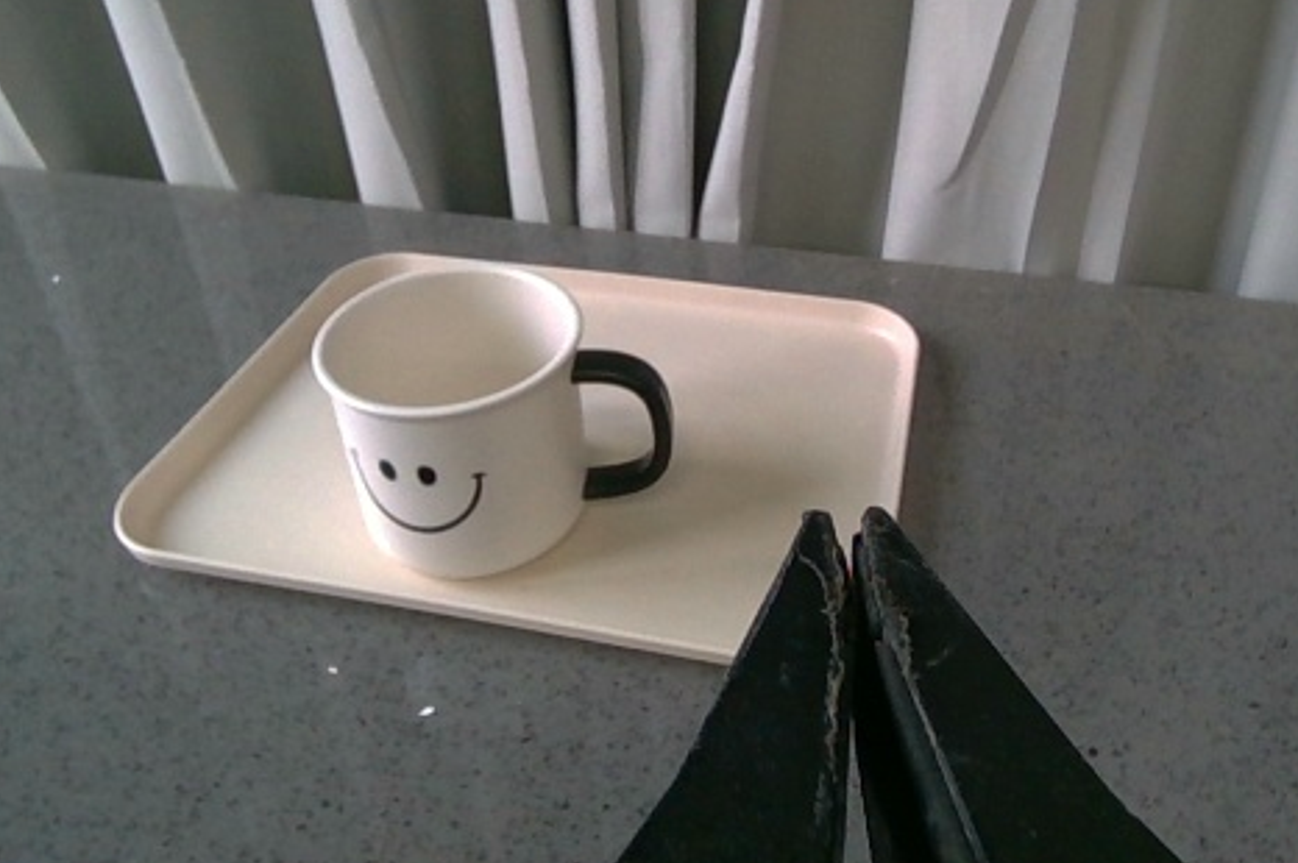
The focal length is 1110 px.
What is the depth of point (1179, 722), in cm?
36.4
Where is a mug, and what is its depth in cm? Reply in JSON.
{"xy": [452, 371], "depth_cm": 44.5}
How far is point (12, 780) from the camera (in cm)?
34.8
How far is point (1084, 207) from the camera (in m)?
0.574
